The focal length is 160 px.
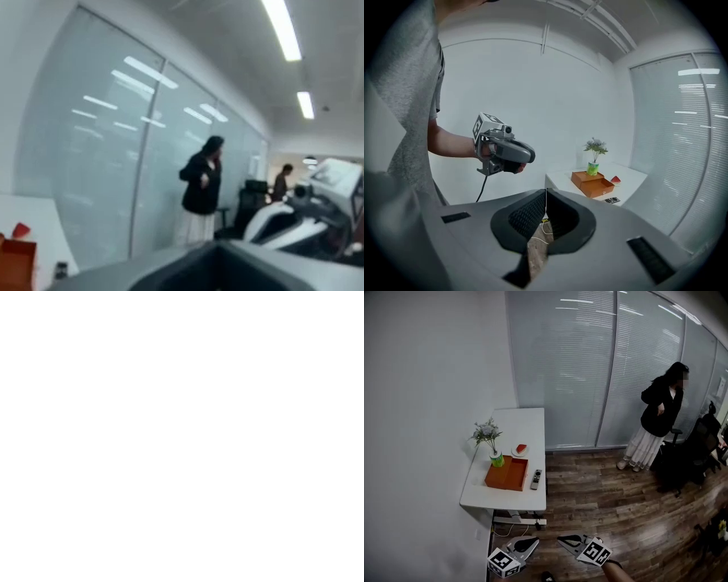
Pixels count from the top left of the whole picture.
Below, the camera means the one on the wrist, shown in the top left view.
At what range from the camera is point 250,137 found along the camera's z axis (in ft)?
11.460

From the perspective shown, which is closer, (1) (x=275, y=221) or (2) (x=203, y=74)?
(1) (x=275, y=221)

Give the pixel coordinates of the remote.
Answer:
[61, 269]

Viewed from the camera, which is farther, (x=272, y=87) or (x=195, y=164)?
(x=272, y=87)

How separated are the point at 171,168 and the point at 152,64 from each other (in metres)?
1.214

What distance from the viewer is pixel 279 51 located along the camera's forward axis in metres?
2.488

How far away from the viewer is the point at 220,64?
8.588 ft

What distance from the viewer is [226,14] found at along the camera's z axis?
7.081 ft

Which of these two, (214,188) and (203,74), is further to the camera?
(203,74)

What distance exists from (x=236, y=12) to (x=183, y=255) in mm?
2989

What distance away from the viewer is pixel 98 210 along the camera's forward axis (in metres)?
1.417

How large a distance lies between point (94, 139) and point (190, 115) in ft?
4.030

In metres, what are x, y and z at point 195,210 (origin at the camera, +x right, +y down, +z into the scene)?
(0.125, 0.688, 1.662)

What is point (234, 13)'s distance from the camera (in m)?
2.102

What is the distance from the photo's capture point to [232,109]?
2895 mm

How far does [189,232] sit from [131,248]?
26.15 inches

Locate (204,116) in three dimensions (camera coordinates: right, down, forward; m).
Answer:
(0.329, -0.429, 2.401)

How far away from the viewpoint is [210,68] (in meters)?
2.455
